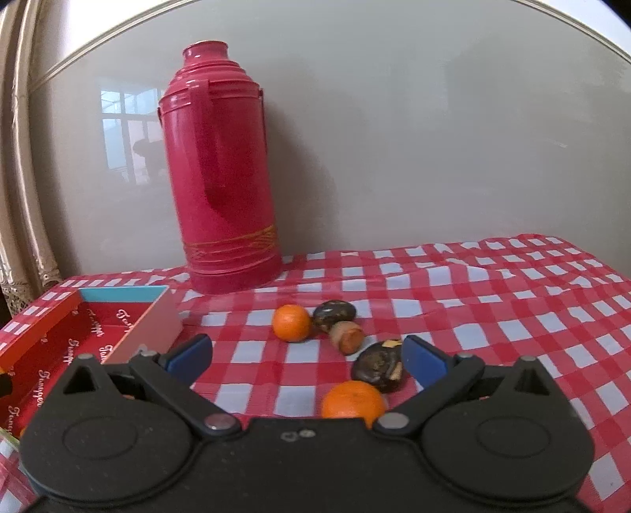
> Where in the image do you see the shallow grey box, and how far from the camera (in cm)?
No shallow grey box in view, so I can't say.
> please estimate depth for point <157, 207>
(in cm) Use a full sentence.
The camera depth at point <157, 207> is 53.1 centimetres.
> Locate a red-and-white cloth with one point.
<492, 315>
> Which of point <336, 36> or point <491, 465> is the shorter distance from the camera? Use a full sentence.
In this photo, of point <336, 36> and point <491, 465>, the one closer to the camera is point <491, 465>.
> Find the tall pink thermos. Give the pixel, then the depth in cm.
<221, 169>, 33.9 centimetres
